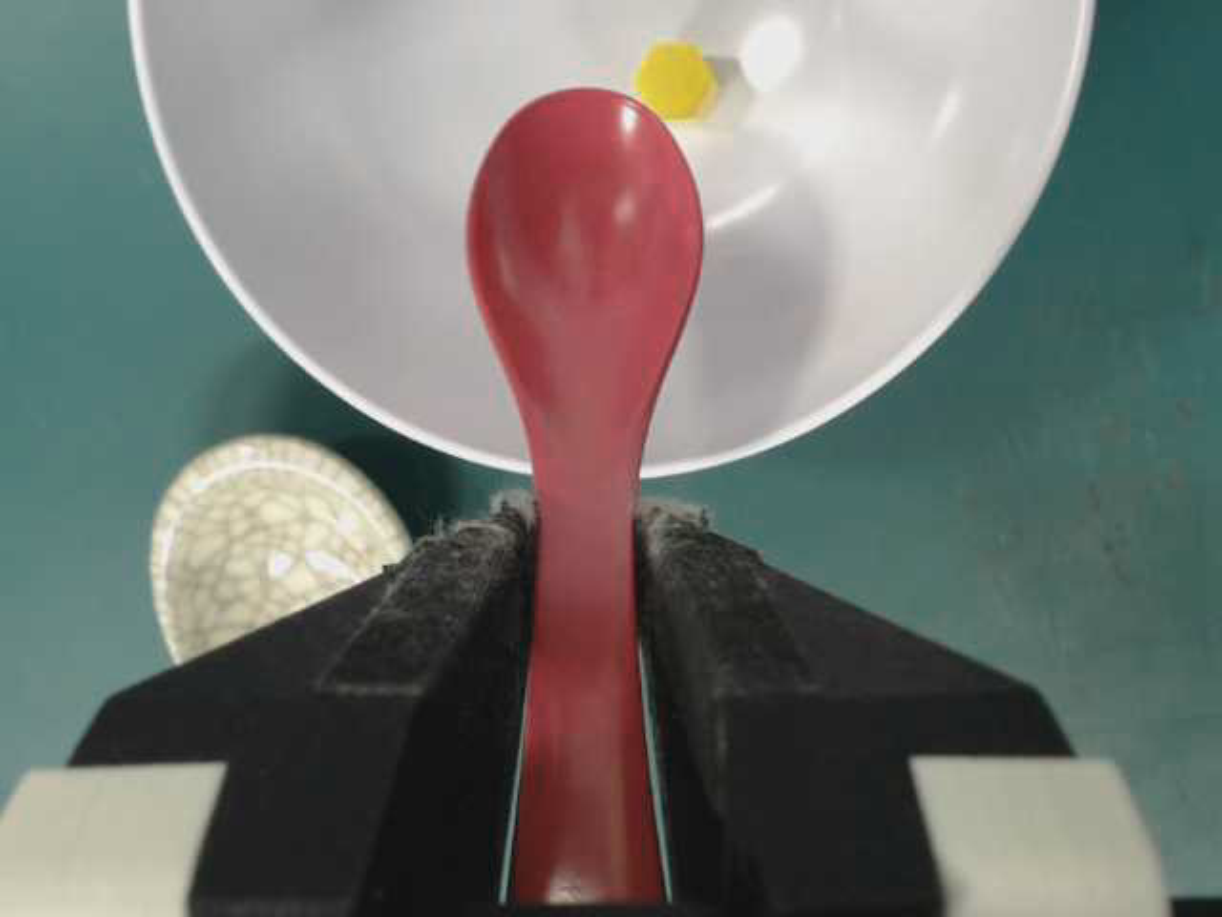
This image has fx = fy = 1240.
The true width of the tiny yellow hexagonal block is 0.6 inches.
A straight line from the white bowl at pixel 871,157 to the tiny yellow hexagonal block at pixel 676,85 would be 1.4 inches long.
